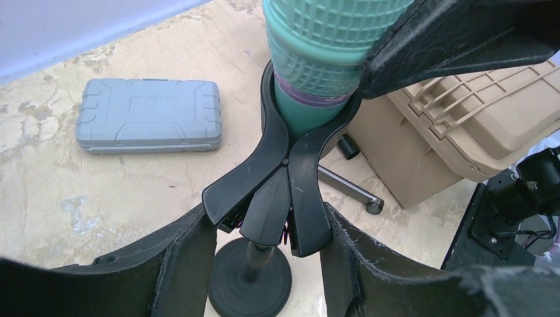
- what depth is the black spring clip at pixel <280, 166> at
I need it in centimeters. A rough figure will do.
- About 12 centimeters.
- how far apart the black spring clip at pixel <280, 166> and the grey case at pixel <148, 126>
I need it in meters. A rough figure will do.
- About 0.35 meters.
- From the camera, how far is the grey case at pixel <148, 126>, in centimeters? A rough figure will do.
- About 40 centimeters.
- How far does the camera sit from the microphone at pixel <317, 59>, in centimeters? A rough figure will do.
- About 8 centimeters.
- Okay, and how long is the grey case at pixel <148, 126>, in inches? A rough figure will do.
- About 8 inches.
